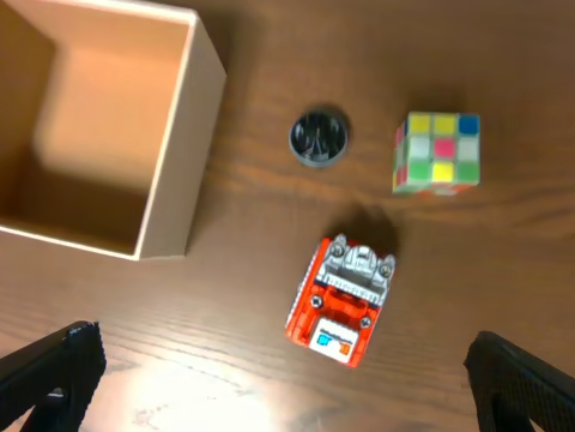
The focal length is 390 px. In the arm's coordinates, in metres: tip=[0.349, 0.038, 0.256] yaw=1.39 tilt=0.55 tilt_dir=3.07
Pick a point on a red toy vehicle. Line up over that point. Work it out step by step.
Red toy vehicle: pixel (347, 281)
Going straight down, the gripper lands at: (301, 289)
Offset right in the image ~ 0.036 m
Offset up in the image ~ 0.009 m
Image right, in the arm's axes = (cos(yaw), sin(yaw)) = (cos(1.39), sin(1.39)) = (0.180, 0.984)
Image up, in the arm's axes = (-sin(yaw), cos(yaw)) = (-0.984, 0.180)
Move = offset right * image right + offset up * image up = 0.036 * (0.180, 0.984) + 0.009 * (-0.984, 0.180) = (-0.002, 0.037) m
Target = tip + move = (0.349, 0.038) + (-0.002, 0.037) = (0.347, 0.075) m
Distance to move = sqrt((-0.002)**2 + 0.037**2) = 0.037 m
Lined up to begin with (within 0.02 m)? 0.037 >= 0.02, so no
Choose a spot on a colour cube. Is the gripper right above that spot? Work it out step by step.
Colour cube: pixel (437, 136)
Going straight down, the gripper lands at: (301, 289)
Offset right in the image ~ 0.109 m
Offset up in the image ~ 0.122 m
Image right, in the arm's axes = (cos(yaw), sin(yaw)) = (cos(1.39), sin(1.39)) = (0.180, 0.984)
Image up, in the arm's axes = (-sin(yaw), cos(yaw)) = (-0.984, 0.180)
Move = offset right * image right + offset up * image up = 0.109 * (0.180, 0.984) + 0.122 * (-0.984, 0.180) = (-0.100, 0.129) m
Target = tip + move = (0.349, 0.038) + (-0.100, 0.129) = (0.249, 0.167) m
Distance to move = sqrt((-0.100)**2 + 0.129**2) = 0.163 m
Lined up (within 0.02 m)? 0.163 >= 0.02, so no
